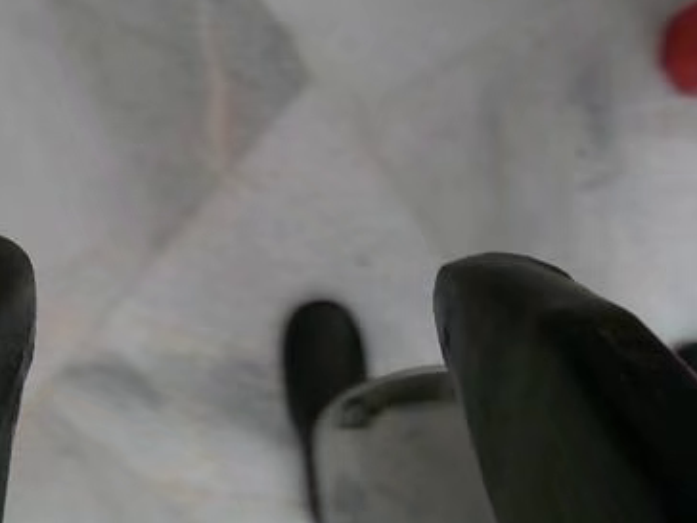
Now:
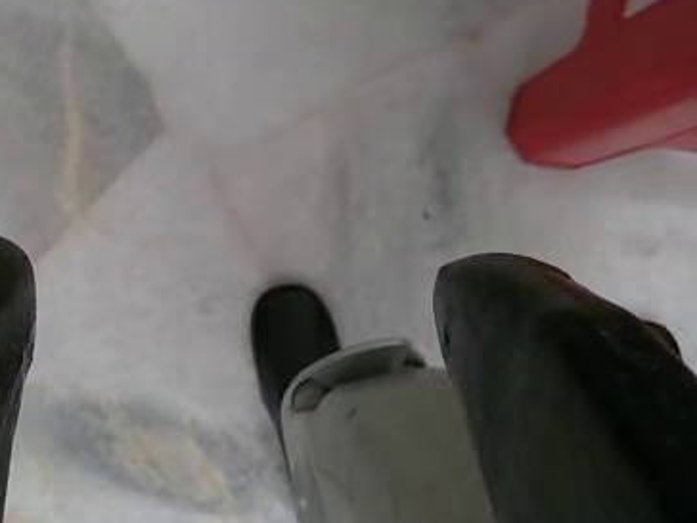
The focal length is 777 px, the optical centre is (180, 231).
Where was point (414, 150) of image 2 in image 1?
[567, 88]
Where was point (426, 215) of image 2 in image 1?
[582, 153]
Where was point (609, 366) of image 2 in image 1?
on the gripper
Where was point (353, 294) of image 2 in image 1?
[512, 237]
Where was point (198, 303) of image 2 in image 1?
[354, 255]
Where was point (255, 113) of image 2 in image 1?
[402, 60]
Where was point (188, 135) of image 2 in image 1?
[334, 85]
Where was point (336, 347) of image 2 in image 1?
hidden
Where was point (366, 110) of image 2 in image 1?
[516, 50]
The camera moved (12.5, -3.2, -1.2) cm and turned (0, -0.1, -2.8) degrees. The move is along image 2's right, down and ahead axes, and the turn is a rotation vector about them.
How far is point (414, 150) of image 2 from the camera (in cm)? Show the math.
In image 1: (567, 88)
Lens distortion: small
Corrected for the turn = (567, 88) rotated by (0, 0.1, 2.8) degrees = (575, 107)
Parallax in x = 575 - 414 = 161 px
Pixels from centre = 575 - 180 = 395 px
Depth = (focal length · move right - pixels from centre · move ahead) / parallax = (777 · 12.5 - 395 · (-1.2)) / 161 = (9712.5 - (-474)) / 161 = 10186.5 / 161 = 63.3 cm
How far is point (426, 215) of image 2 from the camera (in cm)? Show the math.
In image 1: (582, 153)
Lens distortion: small
Corrected for the turn = (582, 153) rotated by (0, 0.1, 2.8) degrees = (587, 173)
Parallax in x = 587 - 426 = 161 px
Pixels from centre = 587 - 180 = 407 px
Depth = (focal length · move right - pixels from centre · move ahead) / parallax = (777 · 12.5 - 407 · (-1.2)) / 161 = (9712.5 - (-488.4)) / 161 = 10200.9 / 161 = 63.4 cm
